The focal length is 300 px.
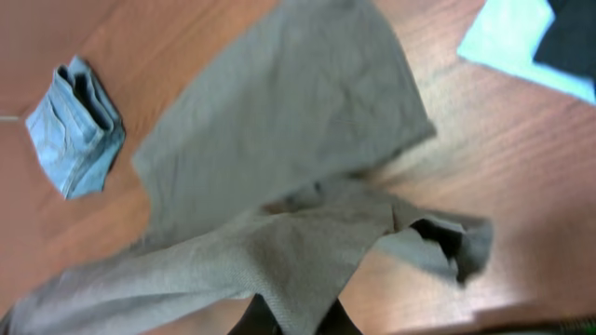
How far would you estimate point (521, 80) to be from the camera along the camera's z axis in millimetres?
313

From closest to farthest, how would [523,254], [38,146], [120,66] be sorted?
[523,254] → [120,66] → [38,146]

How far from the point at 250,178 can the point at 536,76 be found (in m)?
0.378

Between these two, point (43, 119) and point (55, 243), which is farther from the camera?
point (55, 243)

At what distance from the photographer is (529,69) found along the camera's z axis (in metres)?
0.308

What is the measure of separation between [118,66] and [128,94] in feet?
0.224

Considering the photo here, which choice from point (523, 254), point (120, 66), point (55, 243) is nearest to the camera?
point (523, 254)

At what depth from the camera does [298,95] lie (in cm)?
43.2

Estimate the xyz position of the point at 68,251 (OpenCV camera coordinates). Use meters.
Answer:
(-0.582, 0.219, 0.767)

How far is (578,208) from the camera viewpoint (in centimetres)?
29.7

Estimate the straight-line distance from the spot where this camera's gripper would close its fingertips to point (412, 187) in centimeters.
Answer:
31.1

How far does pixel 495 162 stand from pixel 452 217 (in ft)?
0.253

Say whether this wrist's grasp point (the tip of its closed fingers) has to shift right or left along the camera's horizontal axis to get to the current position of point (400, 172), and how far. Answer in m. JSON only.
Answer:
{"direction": "right", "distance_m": 0.132}

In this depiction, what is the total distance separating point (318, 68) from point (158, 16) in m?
0.362

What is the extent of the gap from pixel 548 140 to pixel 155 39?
0.632 metres

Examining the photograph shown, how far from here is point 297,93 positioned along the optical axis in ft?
1.418

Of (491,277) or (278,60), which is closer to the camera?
(491,277)

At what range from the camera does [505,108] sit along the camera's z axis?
321 millimetres

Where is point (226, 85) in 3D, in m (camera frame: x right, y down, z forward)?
(-0.112, -0.132, 0.492)

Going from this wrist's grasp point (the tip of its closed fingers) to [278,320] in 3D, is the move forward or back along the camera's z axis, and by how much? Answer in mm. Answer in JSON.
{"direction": "back", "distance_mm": 35}

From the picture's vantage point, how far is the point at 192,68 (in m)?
0.534

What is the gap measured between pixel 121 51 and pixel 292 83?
42.7cm

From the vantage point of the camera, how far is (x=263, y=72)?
457 millimetres

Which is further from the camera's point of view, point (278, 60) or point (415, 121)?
point (278, 60)

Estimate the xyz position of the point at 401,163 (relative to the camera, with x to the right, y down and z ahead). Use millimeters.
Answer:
(132, -4, 375)

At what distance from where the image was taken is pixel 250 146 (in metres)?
0.475

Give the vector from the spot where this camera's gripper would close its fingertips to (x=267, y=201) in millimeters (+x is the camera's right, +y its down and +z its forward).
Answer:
(-42, 19, 367)
